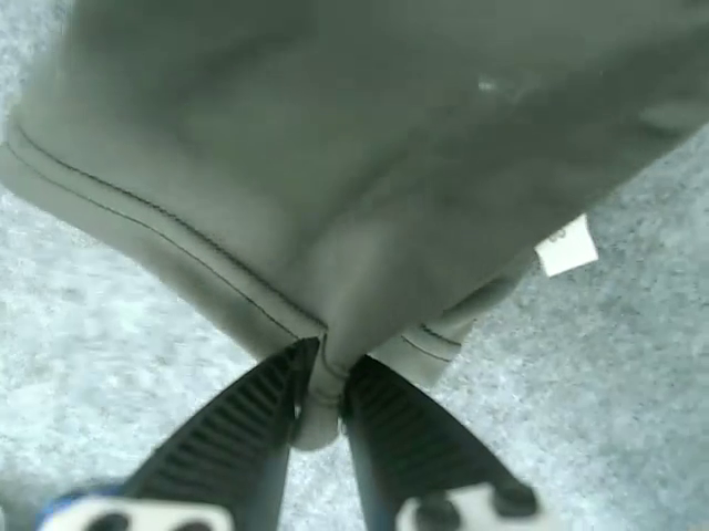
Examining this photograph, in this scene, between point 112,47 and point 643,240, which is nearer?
point 112,47

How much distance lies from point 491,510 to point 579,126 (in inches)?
4.52

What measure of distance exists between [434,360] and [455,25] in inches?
4.09

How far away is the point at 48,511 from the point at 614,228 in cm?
24.8

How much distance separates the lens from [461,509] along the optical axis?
0.241 ft

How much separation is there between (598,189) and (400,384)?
91 mm

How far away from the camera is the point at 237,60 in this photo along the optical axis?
0.439 feet

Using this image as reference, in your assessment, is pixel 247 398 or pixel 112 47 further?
pixel 112 47

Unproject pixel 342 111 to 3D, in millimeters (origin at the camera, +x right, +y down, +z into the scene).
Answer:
(-3, -44, 140)

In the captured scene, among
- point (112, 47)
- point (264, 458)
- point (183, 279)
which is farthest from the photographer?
point (183, 279)

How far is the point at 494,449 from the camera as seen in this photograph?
0.204 metres

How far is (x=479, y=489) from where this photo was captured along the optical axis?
7.9 cm

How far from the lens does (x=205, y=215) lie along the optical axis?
0.149 m

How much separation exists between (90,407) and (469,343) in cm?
14.4

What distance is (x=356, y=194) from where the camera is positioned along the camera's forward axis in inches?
5.84

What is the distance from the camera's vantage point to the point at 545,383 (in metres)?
0.192

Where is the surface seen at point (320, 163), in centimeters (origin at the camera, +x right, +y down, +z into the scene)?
(-0.9, -3.0, 14.5)

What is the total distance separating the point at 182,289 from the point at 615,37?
14.5 centimetres

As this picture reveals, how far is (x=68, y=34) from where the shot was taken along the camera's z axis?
0.134 meters

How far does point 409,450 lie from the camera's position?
92 mm

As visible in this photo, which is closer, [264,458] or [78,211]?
[264,458]

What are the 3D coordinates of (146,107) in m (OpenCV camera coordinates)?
(-0.056, -0.044, 0.136)

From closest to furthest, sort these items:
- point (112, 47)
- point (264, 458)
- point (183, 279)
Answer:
point (264, 458), point (112, 47), point (183, 279)
